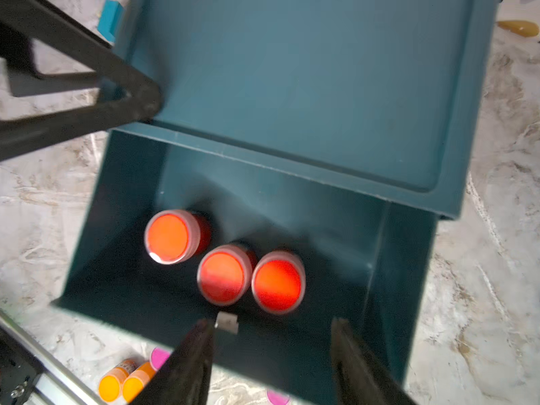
The fingertips would draw level with the orange can at (177, 231) after a forward move of 2.4 inches.
Viewed through the wrist-mounted camera, the orange can at (177, 231) is displaced vertically from the gripper's boresight by 0.2 inches up.
In the left-right direction, the orange can at (177, 231) is displaced from the claw by 2.5 inches to the left.
